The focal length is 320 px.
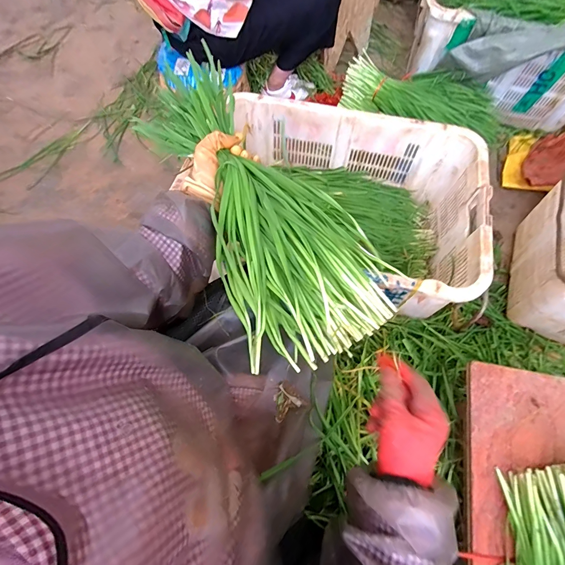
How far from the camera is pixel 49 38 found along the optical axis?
1.407 m

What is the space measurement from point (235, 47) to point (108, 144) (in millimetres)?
608

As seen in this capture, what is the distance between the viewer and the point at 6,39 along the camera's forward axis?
1.445 metres

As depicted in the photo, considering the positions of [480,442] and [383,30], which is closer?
[480,442]

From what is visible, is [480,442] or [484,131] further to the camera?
[484,131]

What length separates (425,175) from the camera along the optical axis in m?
0.903

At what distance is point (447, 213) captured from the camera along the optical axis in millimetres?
867

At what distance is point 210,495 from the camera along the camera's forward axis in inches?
10.56

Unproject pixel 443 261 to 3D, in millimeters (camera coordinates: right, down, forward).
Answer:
(408, -52, 806)

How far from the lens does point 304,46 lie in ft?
3.535

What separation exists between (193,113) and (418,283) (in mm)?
472

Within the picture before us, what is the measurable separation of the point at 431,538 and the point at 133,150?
4.538 ft

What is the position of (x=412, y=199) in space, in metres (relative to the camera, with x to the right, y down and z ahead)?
(0.397, -0.252, 0.975)

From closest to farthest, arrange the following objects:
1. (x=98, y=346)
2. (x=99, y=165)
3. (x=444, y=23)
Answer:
(x=98, y=346) → (x=444, y=23) → (x=99, y=165)

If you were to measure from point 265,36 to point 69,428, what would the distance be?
1182mm

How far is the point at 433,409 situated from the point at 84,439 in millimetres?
308

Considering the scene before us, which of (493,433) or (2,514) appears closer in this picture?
(2,514)

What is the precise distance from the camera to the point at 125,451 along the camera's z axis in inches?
8.67

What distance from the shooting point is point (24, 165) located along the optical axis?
1168mm

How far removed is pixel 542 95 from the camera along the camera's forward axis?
1.123 meters

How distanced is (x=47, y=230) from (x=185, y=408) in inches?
8.41

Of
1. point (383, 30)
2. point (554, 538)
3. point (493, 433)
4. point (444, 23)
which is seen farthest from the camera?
point (383, 30)

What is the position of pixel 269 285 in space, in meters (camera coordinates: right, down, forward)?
(-0.017, 0.004, 0.415)
